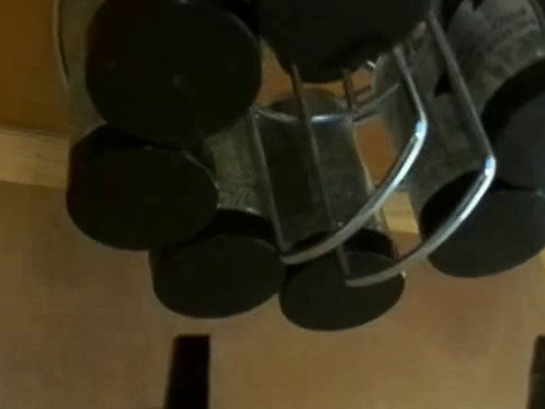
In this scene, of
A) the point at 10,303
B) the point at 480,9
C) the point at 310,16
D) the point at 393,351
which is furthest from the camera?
the point at 393,351

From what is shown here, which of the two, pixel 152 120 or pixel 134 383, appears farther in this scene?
pixel 134 383

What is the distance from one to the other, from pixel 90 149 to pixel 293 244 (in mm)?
81

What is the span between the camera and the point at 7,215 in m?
0.474

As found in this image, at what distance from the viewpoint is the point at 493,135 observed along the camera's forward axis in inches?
9.73

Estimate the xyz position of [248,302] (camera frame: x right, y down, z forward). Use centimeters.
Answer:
(-0.8, 3.3, 28.6)

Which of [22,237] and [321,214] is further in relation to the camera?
[22,237]

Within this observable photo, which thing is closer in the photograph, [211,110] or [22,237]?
[211,110]

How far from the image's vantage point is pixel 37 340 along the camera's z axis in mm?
434

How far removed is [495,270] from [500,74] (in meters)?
0.070

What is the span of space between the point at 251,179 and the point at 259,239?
22mm

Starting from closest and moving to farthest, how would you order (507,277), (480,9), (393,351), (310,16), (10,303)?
(310,16)
(480,9)
(10,303)
(393,351)
(507,277)

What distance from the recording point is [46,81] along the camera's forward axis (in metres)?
0.481

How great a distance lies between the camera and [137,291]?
0.483 meters

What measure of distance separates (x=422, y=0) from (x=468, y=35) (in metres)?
0.064

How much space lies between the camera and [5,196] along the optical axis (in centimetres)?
48.1

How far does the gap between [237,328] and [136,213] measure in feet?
0.813

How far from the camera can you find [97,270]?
1.571ft

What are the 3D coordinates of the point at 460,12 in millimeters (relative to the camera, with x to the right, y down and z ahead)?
(57, -59, 271)

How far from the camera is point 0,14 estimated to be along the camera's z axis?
44.4 cm

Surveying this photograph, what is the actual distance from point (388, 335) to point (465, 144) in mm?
279

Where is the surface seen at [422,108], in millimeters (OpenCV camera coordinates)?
(46, -29, 269)

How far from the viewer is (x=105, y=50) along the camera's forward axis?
203 mm
